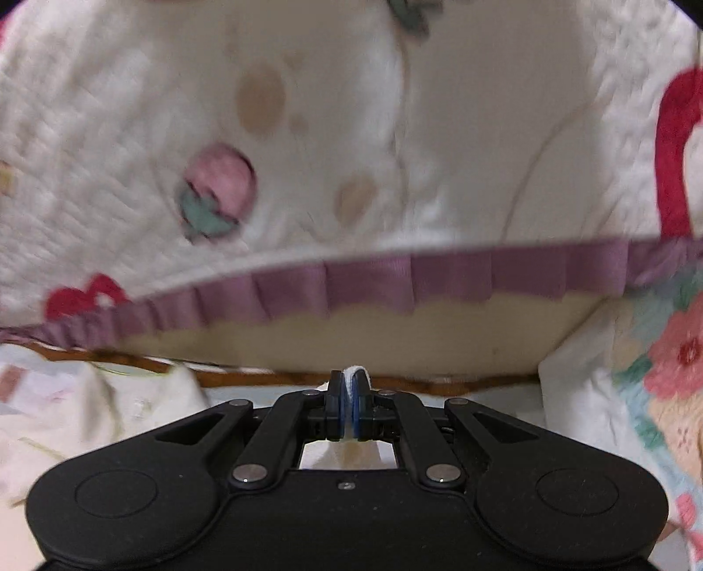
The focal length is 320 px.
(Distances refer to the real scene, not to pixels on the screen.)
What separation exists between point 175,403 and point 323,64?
0.973 ft

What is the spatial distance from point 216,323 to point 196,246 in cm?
7.7

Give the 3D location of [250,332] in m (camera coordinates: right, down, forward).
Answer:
(-0.089, 0.027, 0.293)

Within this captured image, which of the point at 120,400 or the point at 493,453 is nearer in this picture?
the point at 493,453

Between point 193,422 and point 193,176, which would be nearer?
point 193,422

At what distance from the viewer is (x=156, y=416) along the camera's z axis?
0.268 m

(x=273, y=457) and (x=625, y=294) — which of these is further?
(x=625, y=294)

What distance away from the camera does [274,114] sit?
187 mm

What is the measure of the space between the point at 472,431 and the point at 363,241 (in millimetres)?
174

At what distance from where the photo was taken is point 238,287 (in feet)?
0.844

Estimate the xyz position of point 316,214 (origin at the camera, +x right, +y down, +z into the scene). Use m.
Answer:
(-0.021, -0.063, 0.223)

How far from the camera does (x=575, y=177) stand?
178 millimetres

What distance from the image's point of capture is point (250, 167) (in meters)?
0.208

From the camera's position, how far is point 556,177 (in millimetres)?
182

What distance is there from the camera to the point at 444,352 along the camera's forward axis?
0.306 m

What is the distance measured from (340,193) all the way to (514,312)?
185 mm

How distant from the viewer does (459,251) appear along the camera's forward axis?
0.726 feet
